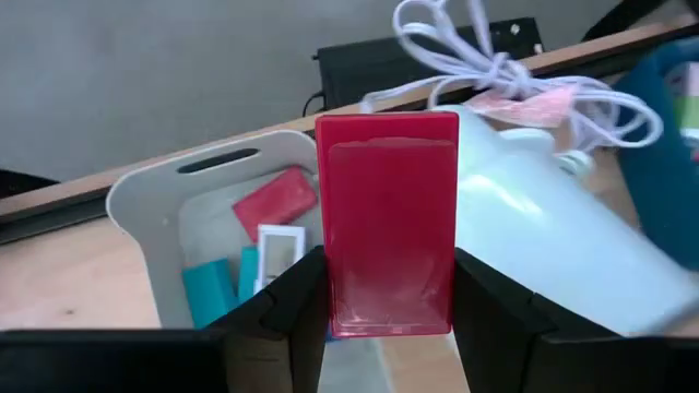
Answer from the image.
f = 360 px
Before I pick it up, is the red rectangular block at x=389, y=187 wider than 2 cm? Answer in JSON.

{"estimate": true}

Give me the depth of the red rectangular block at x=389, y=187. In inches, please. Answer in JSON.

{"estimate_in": 3.4}

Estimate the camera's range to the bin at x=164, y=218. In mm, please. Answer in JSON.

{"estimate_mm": 268}

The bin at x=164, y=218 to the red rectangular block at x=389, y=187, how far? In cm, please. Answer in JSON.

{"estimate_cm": 23.8}

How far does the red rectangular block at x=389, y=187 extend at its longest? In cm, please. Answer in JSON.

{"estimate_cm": 5.8}

